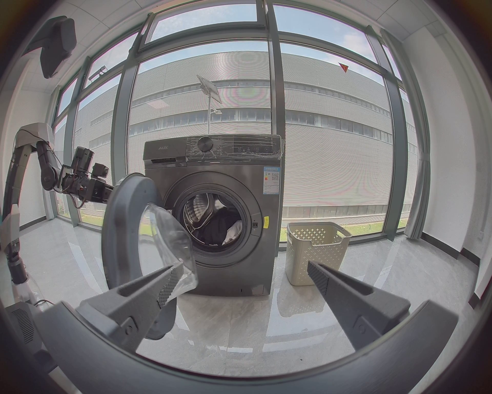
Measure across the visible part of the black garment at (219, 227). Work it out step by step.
Actual size ≈ 11.1 cm
Opposite edges: (211, 218), (226, 235)
Size in pixels = √((226 − 211)² + (235 − 218)²) = 23 px
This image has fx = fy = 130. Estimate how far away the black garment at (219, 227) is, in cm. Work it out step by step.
Distance from the camera = focal length × actual size ÷ size in pixels = 130 × 11.1 ÷ 23 = 62.7 cm
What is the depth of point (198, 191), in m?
0.54
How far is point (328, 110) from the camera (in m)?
0.94
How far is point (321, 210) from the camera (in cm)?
111.2
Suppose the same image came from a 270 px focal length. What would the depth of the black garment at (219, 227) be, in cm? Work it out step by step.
Distance from the camera = focal length × actual size ÷ size in pixels = 270 × 11.1 ÷ 23 = 130.3 cm
